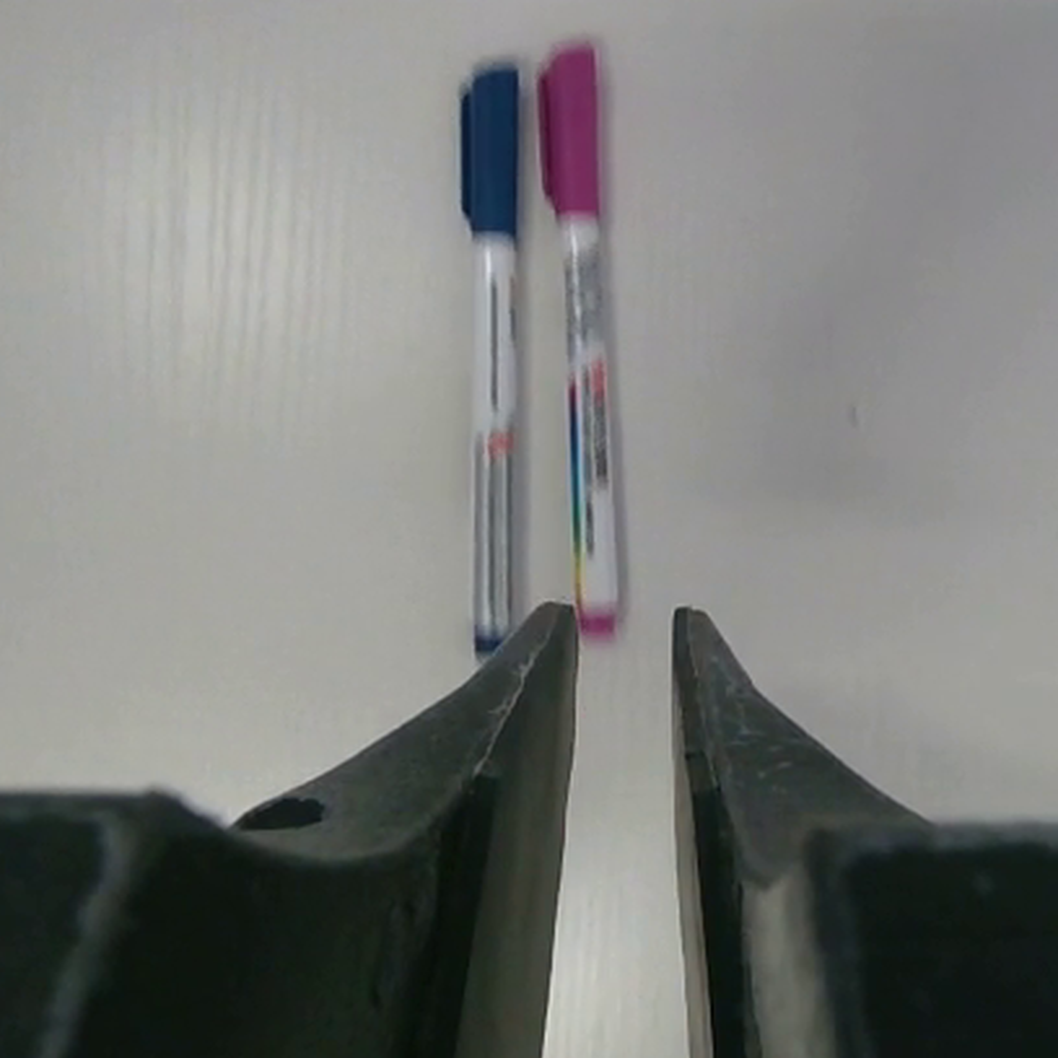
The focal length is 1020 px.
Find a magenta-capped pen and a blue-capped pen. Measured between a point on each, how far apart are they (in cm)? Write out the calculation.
Magenta-capped pen: at (569, 86), depth ≈ 24.8 cm
Blue-capped pen: at (493, 92), depth ≈ 24.3 cm
Offset in the image plane ≈ 1.8 cm
Depth offset = 24.8 - 24.3 = 0.5 cm
Straight-line distance = sqrt(offset in the image plane^2 + depth offset^2) = sqrt(1.8^2 + 0.5^2) = 1.9 cm
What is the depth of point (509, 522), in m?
0.250
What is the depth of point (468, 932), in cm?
9.1
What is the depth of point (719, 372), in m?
0.255
